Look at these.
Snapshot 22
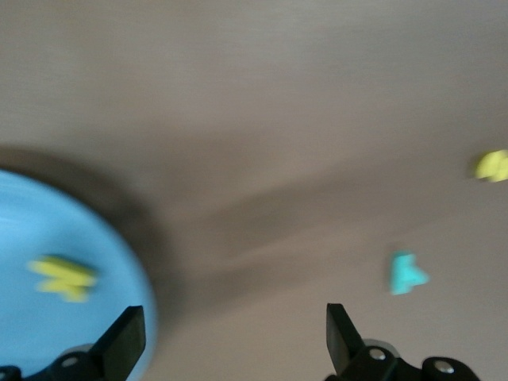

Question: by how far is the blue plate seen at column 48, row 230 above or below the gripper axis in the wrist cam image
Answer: Just 37 mm up.

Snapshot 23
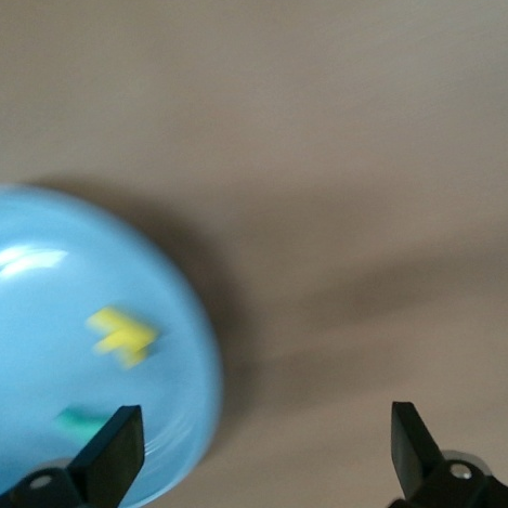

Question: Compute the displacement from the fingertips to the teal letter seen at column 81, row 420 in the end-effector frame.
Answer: Estimate: 120 mm to the left, 47 mm down and 84 mm forward.

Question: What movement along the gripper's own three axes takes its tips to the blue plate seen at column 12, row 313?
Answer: Should be 151 mm to the left, 21 mm up and 74 mm forward.

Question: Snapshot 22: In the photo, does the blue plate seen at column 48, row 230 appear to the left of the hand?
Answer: yes

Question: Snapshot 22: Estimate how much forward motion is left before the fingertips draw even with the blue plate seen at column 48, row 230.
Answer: About 29 mm, forward only.

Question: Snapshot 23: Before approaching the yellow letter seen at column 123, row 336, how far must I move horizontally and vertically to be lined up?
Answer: Just 85 mm to the left and 10 mm up.

